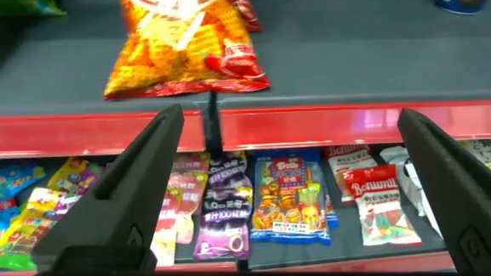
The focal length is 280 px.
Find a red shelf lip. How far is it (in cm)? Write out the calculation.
Pixel: (271, 127)
Edge pixels: (382, 103), (383, 143)
Size in pixels = √((383 - 382)² + (143 - 103)²) = 40 px
Actual size ≈ 3.9 cm
Distance from the camera = focal length · actual size / size in pixels = 280 · 3.9 / 40 = 27.3 cm
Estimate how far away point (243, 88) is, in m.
0.268
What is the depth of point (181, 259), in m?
0.545
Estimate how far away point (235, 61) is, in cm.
25.5
